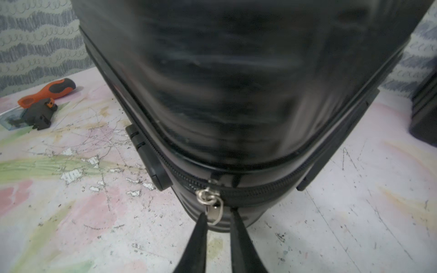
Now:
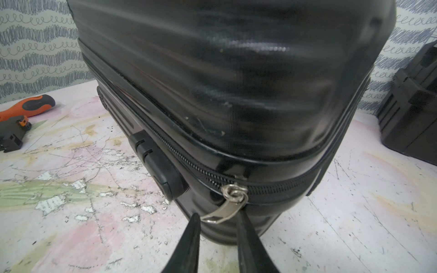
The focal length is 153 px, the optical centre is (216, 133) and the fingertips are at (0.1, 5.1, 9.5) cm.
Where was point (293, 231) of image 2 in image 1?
[281, 217]
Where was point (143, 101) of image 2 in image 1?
[129, 98]
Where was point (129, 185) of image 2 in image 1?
[134, 163]
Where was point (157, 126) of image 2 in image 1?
[140, 123]
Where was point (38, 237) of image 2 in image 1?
[62, 201]
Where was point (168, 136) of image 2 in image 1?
[149, 135]
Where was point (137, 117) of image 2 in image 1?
[126, 111]
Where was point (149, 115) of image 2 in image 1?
[134, 111]
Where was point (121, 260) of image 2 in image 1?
[123, 226]
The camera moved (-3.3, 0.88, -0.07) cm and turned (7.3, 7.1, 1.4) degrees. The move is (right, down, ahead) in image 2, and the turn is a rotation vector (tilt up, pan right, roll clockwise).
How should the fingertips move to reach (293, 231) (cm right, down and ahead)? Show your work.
Match in image 1: (281, 217)
Lens distortion: small
Corrected for the turn = (281, 217) rotated by (-7.3, -7.1, -1.4) degrees = (266, 238)
Disparity in x = 266 - 293 = -27 px
Pixels from centre = 266 - 216 = 50 px
Depth = (focal length · move right - pixels from centre · move ahead) / disparity = (153 · (-3.3) - 50 · (-0.07)) / (-27) = (-504.9 - (-3.5)) / (-27) = -501.4 / (-27) = 18.6 cm
Right of the camera ≈ 9.4 cm
Down from the camera ≈ 11.1 cm
Offset = (right, down, depth) - fingertips = (9.4, 11.1, 18.6) - (0.1, 5.1, 9.5) = (9.3, 6.0, 9.1) cm
Between the fingers? no
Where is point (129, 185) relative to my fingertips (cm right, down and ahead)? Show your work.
Match in image 1: (134, 163)
Lens distortion: small
Corrected for the turn = (134, 163) rotated by (-7.3, -7.1, -1.4) degrees = (105, 190)
Disparity in x = 105 - 129 = -24 px
Pixels from centre = 105 - 216 = -111 px
Depth = (focal length · move right - pixels from centre · move ahead) / disparity = (153 · (-3.3) - (-111) · (-0.07)) / (-24) = (-504.9 - 7.77) / (-24) = -512.67 / (-24) = 21.4 cm
Right of the camera ≈ -12.1 cm
Down from the camera ≈ 6.8 cm
Offset = (right, down, depth) - fingertips = (-12.1, 6.8, 21.4) - (0.1, 5.1, 9.5) = (-12.2, 1.7, 11.9) cm
Between the fingers? no
